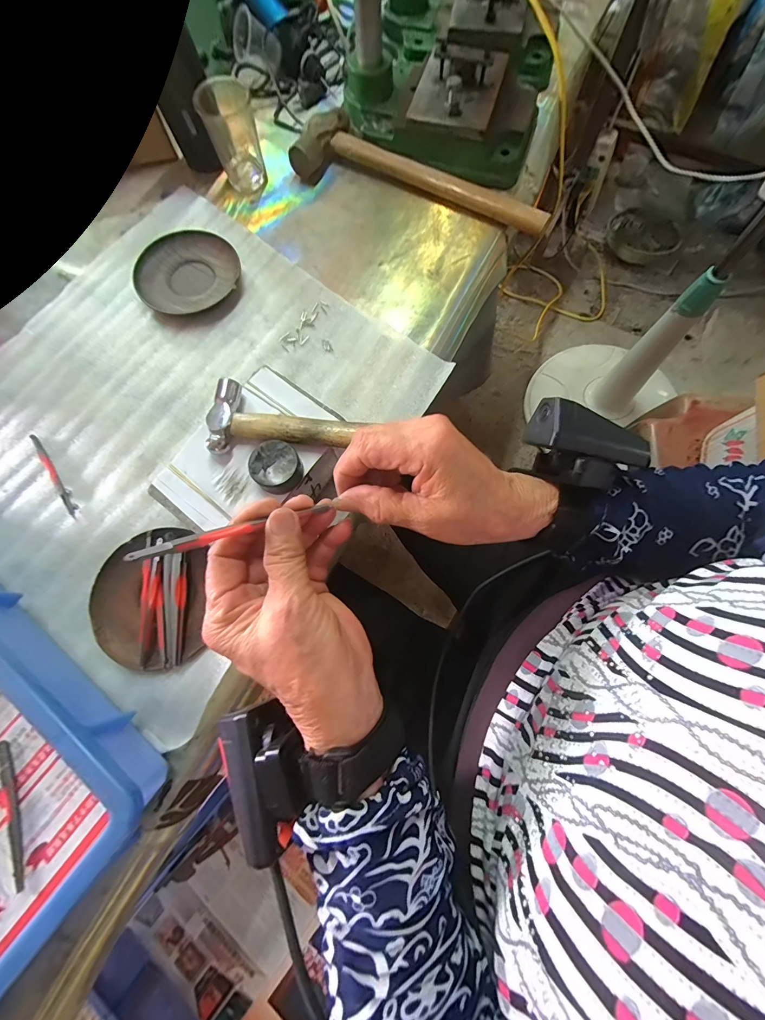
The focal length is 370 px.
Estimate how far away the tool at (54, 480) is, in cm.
35.8
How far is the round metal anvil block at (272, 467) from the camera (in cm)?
28.6
